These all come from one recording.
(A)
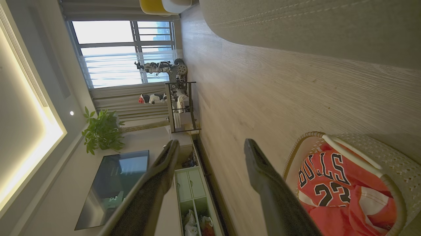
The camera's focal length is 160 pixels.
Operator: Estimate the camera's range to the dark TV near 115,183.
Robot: 2.44 m
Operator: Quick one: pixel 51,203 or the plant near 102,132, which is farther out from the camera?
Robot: the plant near 102,132
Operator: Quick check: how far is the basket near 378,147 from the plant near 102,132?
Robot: 4.06 m
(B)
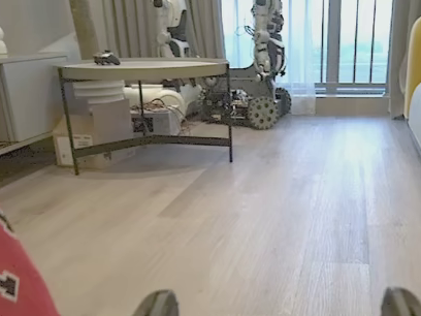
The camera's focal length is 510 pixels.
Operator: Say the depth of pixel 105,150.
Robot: 2.46 m
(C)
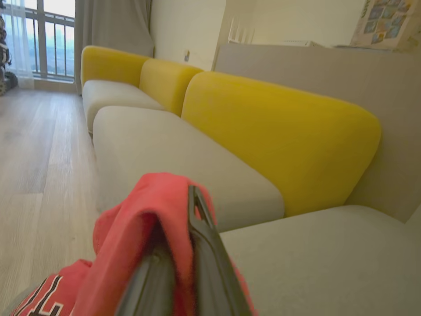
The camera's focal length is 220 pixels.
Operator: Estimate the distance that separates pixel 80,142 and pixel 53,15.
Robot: 2.35 m
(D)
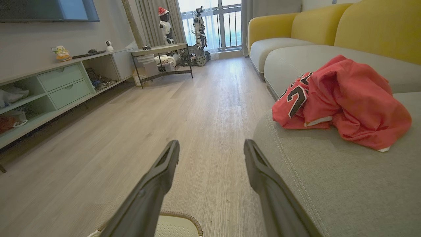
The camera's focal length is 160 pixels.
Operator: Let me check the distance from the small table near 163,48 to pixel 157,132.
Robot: 1.49 m
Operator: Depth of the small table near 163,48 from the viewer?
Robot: 2.20 m
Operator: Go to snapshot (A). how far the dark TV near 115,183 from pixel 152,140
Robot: 1.00 m
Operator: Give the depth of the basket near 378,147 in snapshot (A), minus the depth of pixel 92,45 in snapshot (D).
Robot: -1.78 m
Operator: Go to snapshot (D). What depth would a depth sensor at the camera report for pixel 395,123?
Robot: 0.25 m
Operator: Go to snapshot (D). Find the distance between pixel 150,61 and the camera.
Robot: 2.32 m
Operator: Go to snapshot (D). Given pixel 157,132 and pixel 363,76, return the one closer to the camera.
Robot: pixel 363,76
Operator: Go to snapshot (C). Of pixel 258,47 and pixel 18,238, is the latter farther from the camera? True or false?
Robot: false
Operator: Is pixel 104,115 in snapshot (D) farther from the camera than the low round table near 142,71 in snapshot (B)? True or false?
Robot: false
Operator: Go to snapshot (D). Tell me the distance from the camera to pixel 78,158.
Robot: 1.02 m
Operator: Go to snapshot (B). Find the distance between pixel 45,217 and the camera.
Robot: 1.89 m
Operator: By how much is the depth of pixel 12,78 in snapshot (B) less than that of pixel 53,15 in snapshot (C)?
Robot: 0.34 m
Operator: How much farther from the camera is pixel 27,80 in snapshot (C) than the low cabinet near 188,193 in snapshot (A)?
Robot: 0.85 m
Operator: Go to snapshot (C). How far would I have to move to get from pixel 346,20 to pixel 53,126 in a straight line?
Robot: 2.19 m
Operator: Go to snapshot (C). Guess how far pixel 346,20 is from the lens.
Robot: 1.30 m
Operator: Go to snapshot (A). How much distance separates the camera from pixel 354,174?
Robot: 0.30 m
